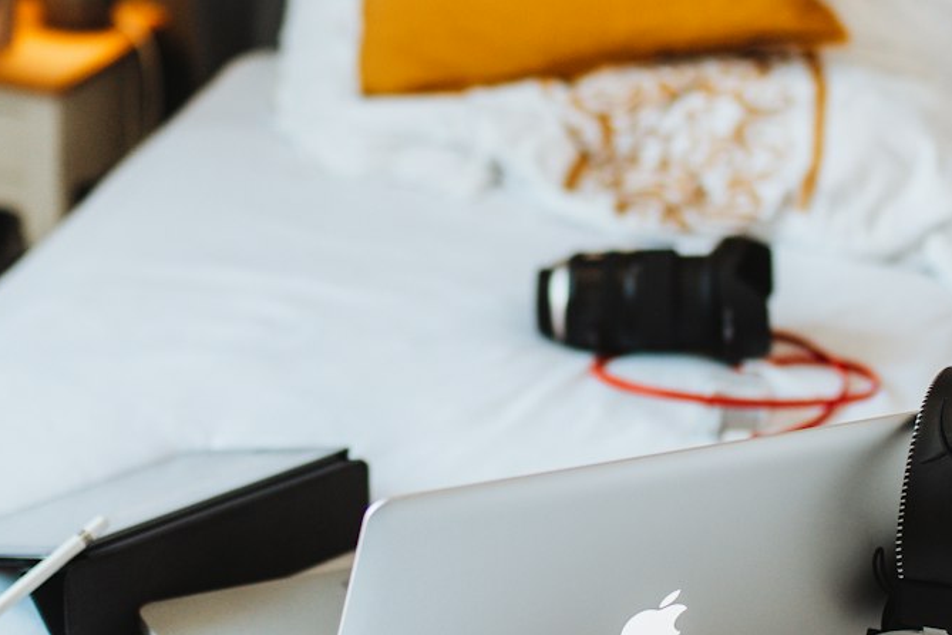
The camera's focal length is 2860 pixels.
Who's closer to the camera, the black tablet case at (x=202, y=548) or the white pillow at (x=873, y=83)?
The black tablet case, by the look of it.
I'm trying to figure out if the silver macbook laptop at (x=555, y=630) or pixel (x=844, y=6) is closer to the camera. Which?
The closer one is the silver macbook laptop at (x=555, y=630).
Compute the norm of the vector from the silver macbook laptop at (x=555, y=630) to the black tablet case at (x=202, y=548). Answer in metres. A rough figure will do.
Straight line: 0.3 m.
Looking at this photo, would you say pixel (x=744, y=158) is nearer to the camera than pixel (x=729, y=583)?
no
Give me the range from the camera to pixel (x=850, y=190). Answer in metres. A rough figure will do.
Pixel (x=850, y=190) sits about 2.4 m away.
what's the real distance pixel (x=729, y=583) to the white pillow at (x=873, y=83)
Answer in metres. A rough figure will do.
They're about 1.0 m apart.
